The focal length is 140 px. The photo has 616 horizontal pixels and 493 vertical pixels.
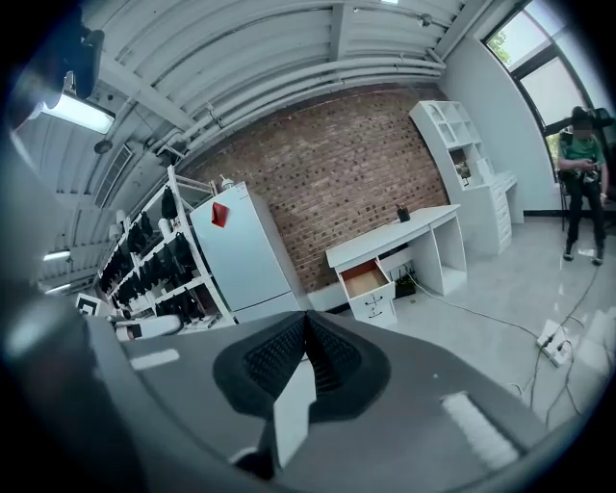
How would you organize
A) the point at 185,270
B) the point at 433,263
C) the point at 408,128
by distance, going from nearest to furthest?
1. the point at 185,270
2. the point at 433,263
3. the point at 408,128

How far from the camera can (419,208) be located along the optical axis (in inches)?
59.27

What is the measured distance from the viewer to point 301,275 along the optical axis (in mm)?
1648

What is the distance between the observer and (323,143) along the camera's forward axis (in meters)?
1.497

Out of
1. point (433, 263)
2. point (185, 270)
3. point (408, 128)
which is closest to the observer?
point (185, 270)

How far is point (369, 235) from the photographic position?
4.670 feet

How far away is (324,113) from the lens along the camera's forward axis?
1.453 metres

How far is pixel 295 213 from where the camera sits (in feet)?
5.209

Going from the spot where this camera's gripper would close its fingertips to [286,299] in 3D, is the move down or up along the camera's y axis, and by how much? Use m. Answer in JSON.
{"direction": "down", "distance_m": 0.393}

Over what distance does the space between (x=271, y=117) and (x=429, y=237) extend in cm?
217.1

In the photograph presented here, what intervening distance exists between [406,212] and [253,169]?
1.702m

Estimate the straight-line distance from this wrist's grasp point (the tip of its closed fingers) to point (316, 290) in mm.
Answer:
1646

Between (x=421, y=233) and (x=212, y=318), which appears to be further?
(x=212, y=318)

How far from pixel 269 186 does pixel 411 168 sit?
1.736 metres

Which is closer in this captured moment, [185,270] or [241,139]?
[185,270]

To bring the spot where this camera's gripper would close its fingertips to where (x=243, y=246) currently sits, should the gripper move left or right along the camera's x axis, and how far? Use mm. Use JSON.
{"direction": "left", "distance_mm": 445}

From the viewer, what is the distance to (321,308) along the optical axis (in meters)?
1.628

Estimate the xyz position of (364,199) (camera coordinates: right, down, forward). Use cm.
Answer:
(64.0, -44.7, 153.6)

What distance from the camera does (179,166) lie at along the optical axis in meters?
1.550

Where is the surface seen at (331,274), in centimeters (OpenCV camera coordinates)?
(28.0, 40.7, 163.0)

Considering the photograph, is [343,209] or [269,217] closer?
[269,217]

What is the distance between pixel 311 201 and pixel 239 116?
4.314 feet

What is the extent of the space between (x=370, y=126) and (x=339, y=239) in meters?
1.458

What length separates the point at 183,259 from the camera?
0.908 m

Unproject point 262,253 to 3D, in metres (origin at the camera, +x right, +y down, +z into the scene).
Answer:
(-0.317, 0.100, 0.992)

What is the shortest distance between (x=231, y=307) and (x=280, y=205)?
3.704ft

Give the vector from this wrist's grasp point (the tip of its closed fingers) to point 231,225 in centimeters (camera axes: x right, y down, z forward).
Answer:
(-53.9, -15.2, 86.8)
